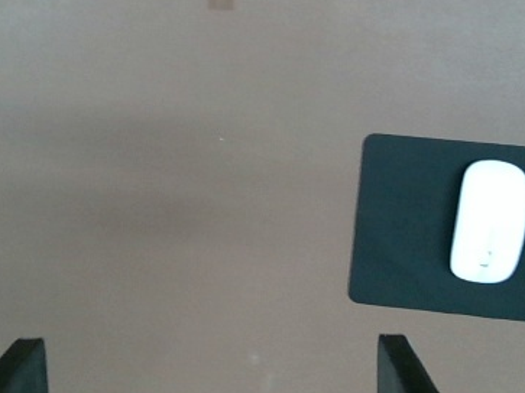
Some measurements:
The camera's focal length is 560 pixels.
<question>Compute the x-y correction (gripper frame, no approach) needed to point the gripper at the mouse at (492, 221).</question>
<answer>Right: 22.8 cm; down: 4.6 cm.</answer>
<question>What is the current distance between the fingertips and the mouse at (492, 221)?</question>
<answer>40.9 cm.</answer>
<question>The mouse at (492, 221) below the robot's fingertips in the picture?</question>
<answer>No.</answer>
